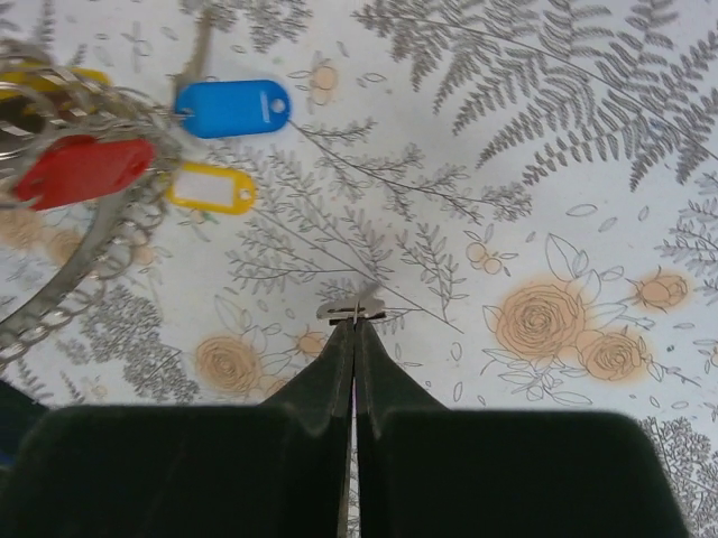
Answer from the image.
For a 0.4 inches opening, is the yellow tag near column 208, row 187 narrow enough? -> no
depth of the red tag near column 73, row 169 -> ~4.7 inches
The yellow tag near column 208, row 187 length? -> ~1.7 inches
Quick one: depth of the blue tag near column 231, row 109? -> ~7.3 inches
